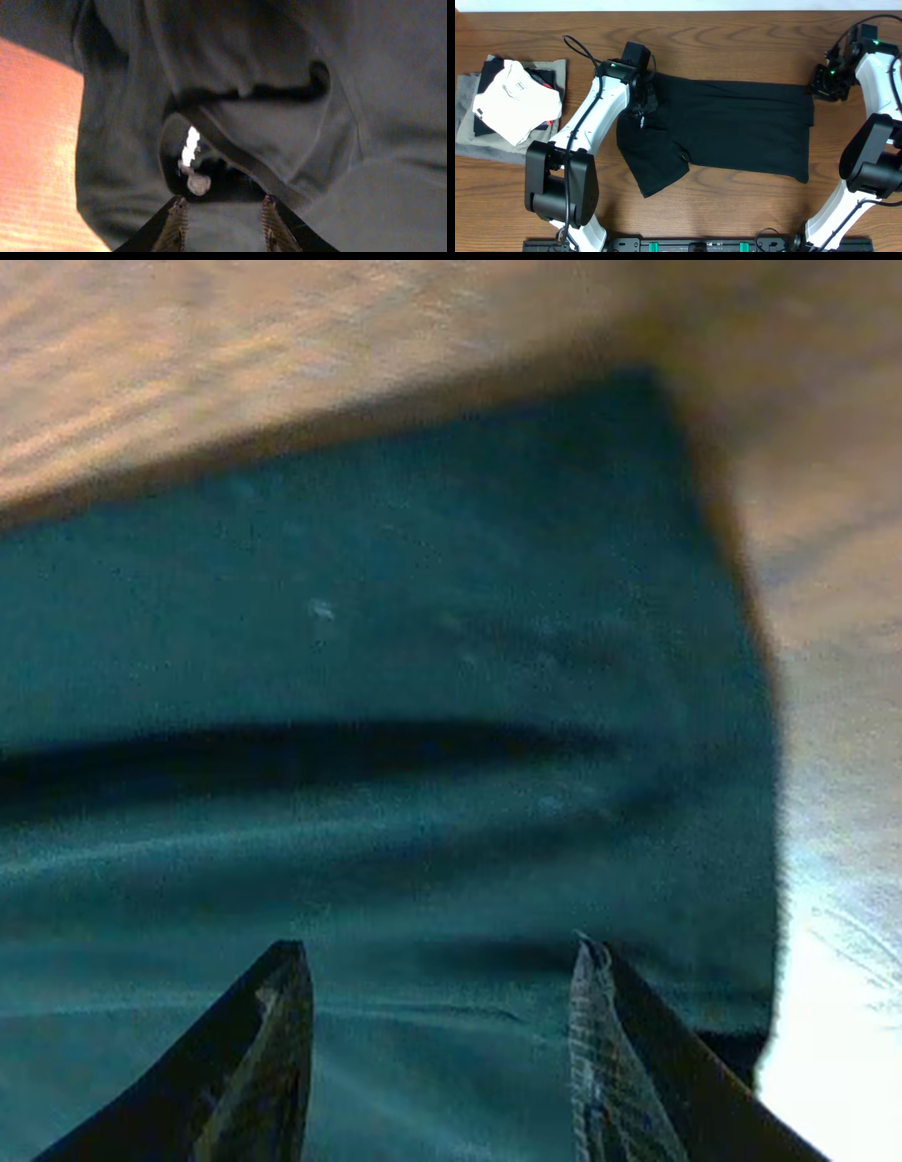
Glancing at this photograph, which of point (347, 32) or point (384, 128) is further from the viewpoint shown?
point (384, 128)

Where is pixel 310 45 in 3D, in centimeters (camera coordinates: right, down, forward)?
(5.9, -5.6, 15.6)

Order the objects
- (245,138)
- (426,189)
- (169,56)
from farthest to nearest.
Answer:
(426,189), (245,138), (169,56)

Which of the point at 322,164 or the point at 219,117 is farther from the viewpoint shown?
the point at 322,164

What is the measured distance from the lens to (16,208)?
0.17 metres

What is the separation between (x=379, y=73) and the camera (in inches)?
6.65

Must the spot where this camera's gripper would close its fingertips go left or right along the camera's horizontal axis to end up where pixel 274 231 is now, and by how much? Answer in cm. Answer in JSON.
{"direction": "right", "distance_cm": 1.8}

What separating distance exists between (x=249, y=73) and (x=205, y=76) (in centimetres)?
3.0

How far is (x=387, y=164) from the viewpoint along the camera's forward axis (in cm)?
19.7

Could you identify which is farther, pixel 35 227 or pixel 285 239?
pixel 35 227

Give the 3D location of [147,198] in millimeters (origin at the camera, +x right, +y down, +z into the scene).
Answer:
(-63, 58, 182)

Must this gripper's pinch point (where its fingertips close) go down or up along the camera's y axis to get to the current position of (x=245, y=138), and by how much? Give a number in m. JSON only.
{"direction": "up", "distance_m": 0.025}

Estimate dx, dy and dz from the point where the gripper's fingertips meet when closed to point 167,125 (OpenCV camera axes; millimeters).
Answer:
(-39, -35, 62)

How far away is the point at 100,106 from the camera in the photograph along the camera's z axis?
154mm

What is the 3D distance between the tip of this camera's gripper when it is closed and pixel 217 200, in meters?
0.08

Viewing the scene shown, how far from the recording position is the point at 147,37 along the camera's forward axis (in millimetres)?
142

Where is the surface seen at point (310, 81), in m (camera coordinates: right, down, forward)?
(0.062, -0.032, 0.164)

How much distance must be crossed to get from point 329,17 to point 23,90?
0.680 feet

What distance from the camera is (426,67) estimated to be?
0.560 ft

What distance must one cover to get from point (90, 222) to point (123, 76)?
124 millimetres

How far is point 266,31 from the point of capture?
14.9cm

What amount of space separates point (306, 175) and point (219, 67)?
0.11 meters

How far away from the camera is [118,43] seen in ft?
0.47

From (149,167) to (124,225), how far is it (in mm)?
59

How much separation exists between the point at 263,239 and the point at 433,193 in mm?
169

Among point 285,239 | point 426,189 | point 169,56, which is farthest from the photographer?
point 426,189

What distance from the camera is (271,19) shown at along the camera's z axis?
14.7cm
